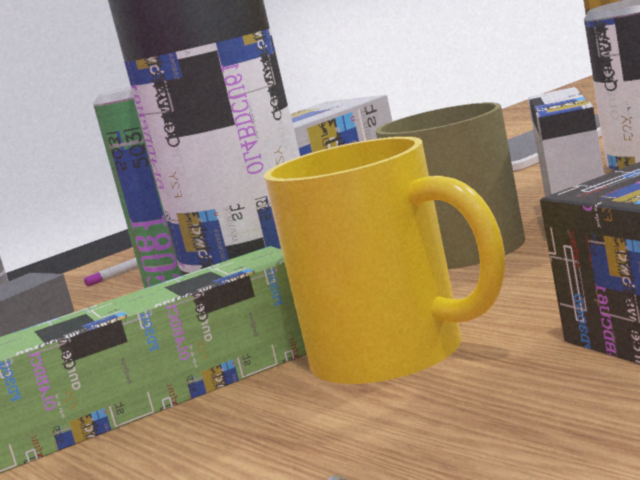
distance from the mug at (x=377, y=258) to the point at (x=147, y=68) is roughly 15.7cm
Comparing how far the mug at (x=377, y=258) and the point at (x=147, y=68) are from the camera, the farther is the point at (x=147, y=68).
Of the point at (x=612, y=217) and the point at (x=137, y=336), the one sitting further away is the point at (x=137, y=336).
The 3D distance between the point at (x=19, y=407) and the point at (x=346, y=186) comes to 16.6cm.
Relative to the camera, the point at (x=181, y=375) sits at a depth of 45.4cm.
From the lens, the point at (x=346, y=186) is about 40.8cm away.
